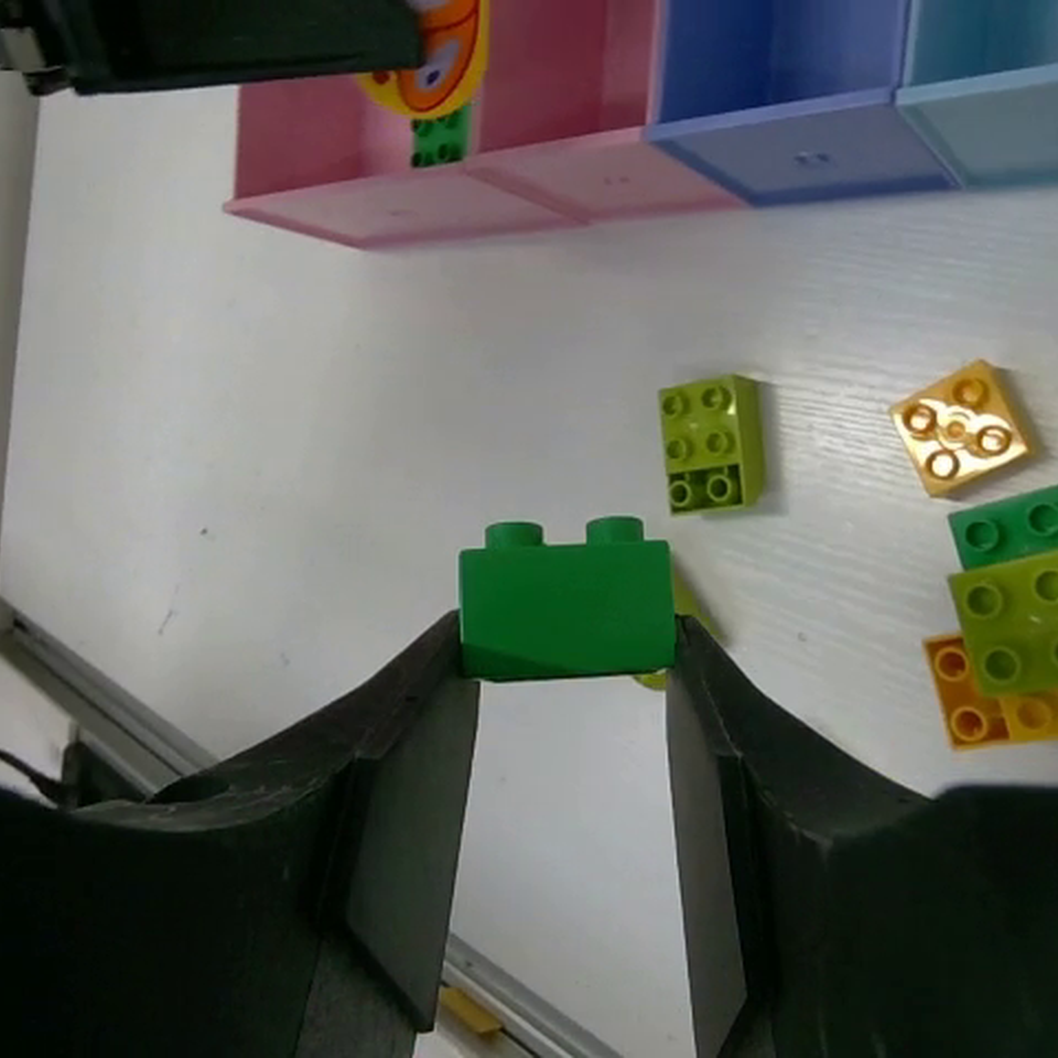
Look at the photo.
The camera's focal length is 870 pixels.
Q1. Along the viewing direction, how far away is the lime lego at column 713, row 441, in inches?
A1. Estimated at 12.1 in.

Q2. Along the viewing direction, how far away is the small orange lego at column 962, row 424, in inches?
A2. Estimated at 10.2 in.

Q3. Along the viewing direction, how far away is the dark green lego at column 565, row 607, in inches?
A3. Estimated at 5.3 in.

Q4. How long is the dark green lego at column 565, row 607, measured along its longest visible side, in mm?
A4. It comes to about 33 mm.

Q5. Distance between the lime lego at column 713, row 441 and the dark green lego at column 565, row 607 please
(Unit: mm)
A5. ~184 mm

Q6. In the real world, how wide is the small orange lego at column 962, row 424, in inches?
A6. I'd say 1.3 in.

